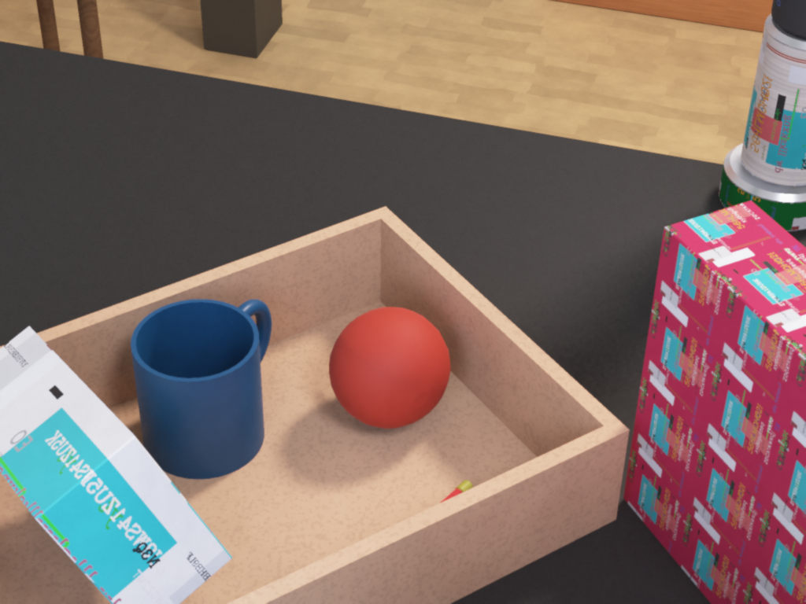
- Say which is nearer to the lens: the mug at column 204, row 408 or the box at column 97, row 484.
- The box
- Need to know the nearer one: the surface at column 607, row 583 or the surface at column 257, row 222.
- The surface at column 607, row 583
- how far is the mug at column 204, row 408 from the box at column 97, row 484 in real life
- Around 17 cm
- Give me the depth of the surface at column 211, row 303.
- Around 95 cm
